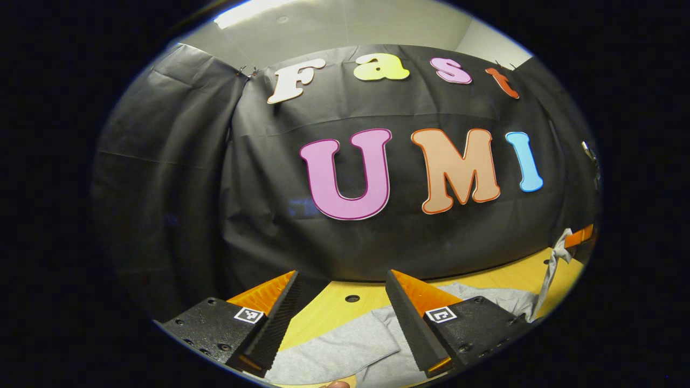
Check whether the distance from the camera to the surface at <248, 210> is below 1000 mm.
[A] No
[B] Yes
B
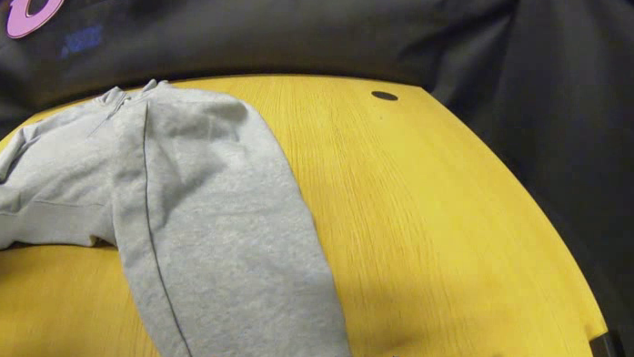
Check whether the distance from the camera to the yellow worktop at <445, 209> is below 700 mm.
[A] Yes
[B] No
A
